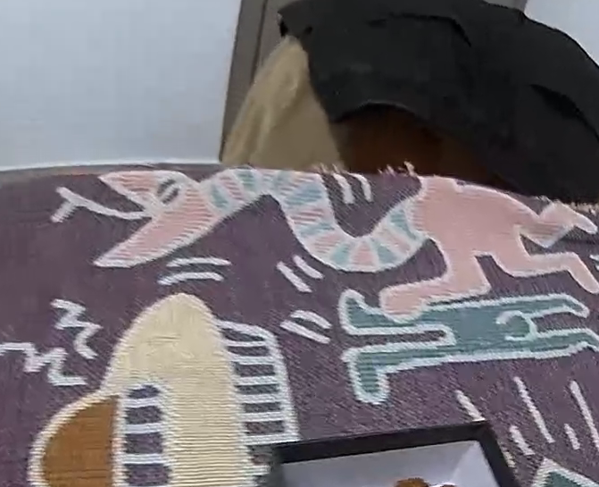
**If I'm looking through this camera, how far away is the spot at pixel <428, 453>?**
23.0 cm

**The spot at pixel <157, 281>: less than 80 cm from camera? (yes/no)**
Yes

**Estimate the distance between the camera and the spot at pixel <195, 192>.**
43.3 cm

